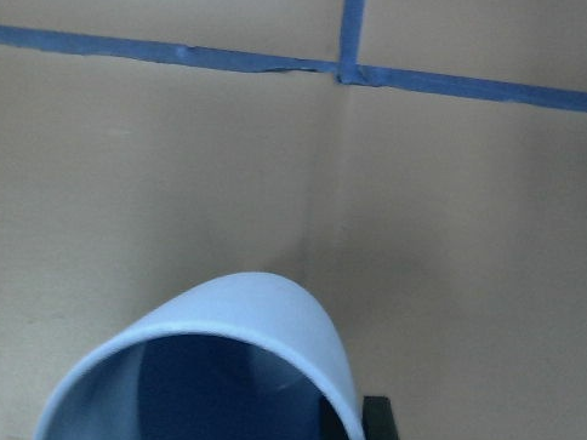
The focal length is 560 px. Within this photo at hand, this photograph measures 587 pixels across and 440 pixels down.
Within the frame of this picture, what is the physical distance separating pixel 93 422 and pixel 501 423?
181mm

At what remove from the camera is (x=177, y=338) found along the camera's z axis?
0.243m

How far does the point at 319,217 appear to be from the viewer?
263mm

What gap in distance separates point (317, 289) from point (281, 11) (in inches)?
5.23

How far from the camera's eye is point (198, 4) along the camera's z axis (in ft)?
0.879

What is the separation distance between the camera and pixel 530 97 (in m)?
0.266

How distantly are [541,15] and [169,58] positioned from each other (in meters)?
0.181

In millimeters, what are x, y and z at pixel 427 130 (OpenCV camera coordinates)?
(64, -43, 265)

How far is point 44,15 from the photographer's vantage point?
268mm

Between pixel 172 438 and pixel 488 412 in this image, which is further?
pixel 488 412

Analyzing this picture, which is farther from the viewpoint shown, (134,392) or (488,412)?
(488,412)

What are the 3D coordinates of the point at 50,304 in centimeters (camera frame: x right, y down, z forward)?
(-11.1, 3.9, 26.1)

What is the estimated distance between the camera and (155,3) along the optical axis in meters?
0.268

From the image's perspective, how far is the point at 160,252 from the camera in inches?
10.33

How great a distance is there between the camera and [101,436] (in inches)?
7.24

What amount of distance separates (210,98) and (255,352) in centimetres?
11.9

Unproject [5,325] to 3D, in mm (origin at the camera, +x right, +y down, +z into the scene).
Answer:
(-131, 48, 261)

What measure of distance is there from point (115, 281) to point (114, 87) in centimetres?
9.0

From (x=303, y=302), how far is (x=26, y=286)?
0.129 meters

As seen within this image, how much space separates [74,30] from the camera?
0.267 meters

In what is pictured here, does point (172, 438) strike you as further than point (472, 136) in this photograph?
No
